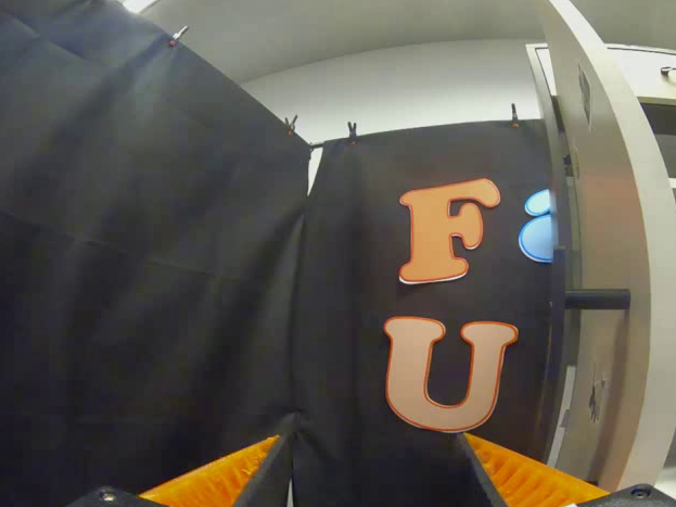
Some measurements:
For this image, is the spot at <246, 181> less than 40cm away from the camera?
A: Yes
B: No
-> B
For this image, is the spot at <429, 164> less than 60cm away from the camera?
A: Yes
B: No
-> B
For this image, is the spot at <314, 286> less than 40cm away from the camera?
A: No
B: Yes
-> A
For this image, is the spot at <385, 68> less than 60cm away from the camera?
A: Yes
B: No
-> B
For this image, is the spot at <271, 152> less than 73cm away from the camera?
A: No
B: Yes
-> A
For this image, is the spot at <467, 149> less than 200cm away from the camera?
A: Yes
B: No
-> A
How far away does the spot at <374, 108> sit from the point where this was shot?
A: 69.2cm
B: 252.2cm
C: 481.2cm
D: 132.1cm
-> D
